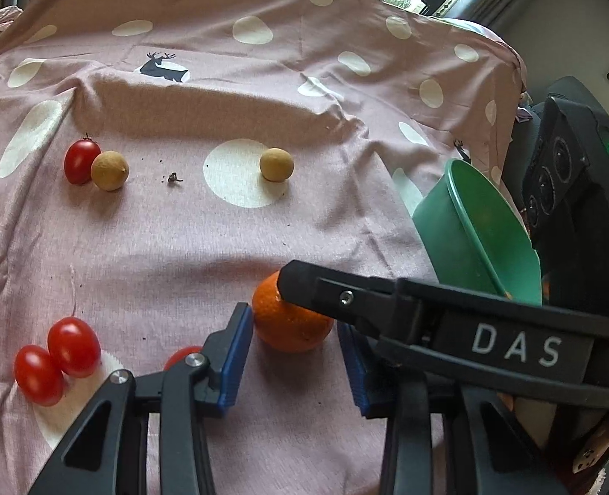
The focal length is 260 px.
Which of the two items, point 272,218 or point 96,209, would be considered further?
point 272,218

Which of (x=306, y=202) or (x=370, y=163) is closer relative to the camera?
(x=306, y=202)

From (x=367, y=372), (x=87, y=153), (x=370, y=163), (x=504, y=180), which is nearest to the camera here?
(x=367, y=372)

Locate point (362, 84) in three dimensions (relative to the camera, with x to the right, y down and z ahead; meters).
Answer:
(0.104, -0.287, 0.391)

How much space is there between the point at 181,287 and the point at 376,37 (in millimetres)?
577

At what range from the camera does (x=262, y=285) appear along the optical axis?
0.124m

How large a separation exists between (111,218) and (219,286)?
8.1cm

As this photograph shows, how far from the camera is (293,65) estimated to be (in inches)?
12.47

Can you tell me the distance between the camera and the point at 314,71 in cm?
32.9

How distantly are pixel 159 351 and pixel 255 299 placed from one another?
0.186 feet

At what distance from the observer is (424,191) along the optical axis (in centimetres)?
30.3

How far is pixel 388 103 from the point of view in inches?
16.24

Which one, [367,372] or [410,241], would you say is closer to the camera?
[367,372]

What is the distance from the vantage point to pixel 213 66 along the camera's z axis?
0.246m

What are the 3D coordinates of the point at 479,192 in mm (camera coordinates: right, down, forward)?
(210, -65, 258)

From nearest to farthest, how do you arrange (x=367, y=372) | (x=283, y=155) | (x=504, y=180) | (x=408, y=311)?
(x=408, y=311)
(x=367, y=372)
(x=283, y=155)
(x=504, y=180)

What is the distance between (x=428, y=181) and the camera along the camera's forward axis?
0.324 metres

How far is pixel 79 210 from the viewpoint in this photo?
0.116 meters

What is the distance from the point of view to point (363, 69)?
15.60 inches

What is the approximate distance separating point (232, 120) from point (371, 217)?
141 millimetres

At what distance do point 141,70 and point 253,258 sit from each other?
25.1cm

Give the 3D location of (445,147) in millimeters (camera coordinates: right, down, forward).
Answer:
(298, -210, 464)
